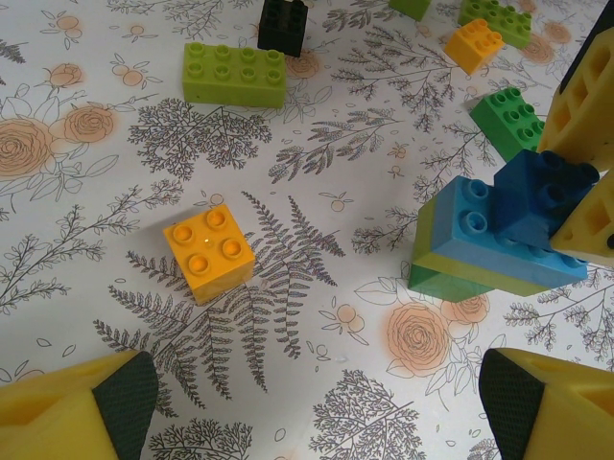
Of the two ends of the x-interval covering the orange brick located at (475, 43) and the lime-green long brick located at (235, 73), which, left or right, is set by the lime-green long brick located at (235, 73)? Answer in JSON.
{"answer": "left"}
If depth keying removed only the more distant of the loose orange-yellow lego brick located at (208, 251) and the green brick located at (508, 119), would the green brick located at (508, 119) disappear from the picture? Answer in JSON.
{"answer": "yes"}
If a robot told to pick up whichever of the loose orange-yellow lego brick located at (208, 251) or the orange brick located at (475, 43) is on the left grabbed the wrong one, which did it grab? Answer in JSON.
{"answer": "the orange brick"}
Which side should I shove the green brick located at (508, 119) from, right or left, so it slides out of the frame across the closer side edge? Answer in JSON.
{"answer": "left"}
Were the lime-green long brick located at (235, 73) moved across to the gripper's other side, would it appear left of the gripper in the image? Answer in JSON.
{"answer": "no"}
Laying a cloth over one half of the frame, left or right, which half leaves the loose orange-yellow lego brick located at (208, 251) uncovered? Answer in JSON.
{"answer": "right"}
